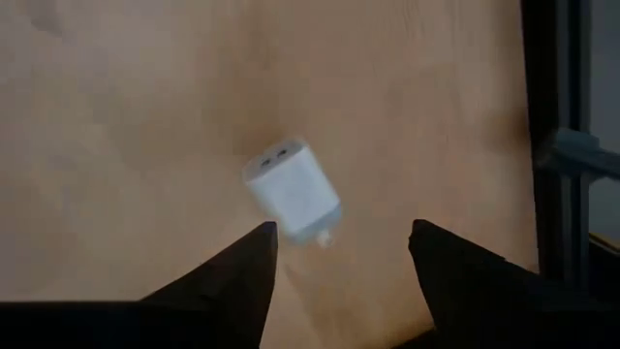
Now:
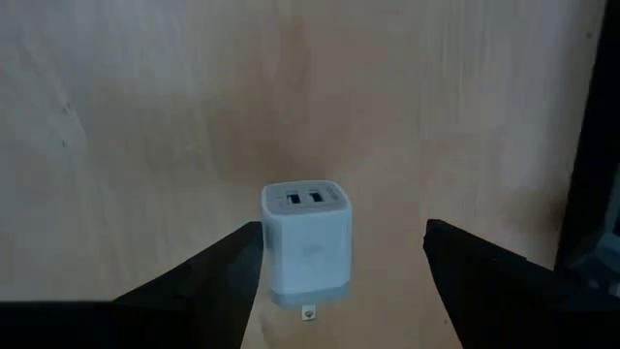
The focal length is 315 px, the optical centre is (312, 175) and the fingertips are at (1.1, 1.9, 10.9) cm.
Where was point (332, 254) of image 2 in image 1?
[311, 187]
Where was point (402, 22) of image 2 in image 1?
out of view
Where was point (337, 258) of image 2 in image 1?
[316, 188]
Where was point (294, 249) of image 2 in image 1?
[282, 197]
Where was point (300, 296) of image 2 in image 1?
[308, 229]
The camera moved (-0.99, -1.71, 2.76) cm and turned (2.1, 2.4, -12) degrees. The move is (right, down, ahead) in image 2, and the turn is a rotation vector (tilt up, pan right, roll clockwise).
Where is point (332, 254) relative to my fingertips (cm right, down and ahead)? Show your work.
Same point in image 1: (311, 187)
Lens distortion: small
Without the rotation = (311, 187) rotated by (-2.1, -2.4, 12) degrees = (294, 197)
Shift in y = 197 − 254 = -57 px
Pixels from centre = 197 − 175 = 22 px
Depth = (focal length × move down − pixels from centre × move ahead) ÷ shift = (315 × (-1.71) − 22 × 2.76) ÷ (-57) = (-538.65 − 60.72) ÷ (-57) = -599.37 ÷ (-57) = 10.5 cm
Right of the camera = (x − centre x) × depth ÷ focal length = (332 − 312) × 10.5 ÷ 315 = 0.7 cm
Down from the camera = (y − centre y) × depth ÷ focal length = (254 − 175) × 10.5 ÷ 315 = 2.6 cm
From the fingertips = (right, down, depth) − fingertips = (0.7, 2.6, 10.5) − (1.1, 1.9, 10.9) = (-0.4, 0.7, -0.4) cm
Is that point where the fingertips would close? yes
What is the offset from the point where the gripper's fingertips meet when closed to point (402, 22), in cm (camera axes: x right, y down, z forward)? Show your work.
Same point in image 1: out of view, so can't triangulate
Estimated depth ≈ 12.0 cm
Right of the camera = (x − centre x) × depth ÷ focal length = (402 − 312) × 12.0 ÷ 315 = 3.4 cm
Down from the camera = (y − centre y) × depth ÷ focal length = (22 − 175) × 12.0 ÷ 315 = -5.8 cm
From the fingertips = (right, down, depth) − fingertips = (3.4, -5.8, 12.0) − (1.1, 1.9, 10.9) = (2.3, -7.7, 1.1) cm
Is that point where the fingertips would close? no
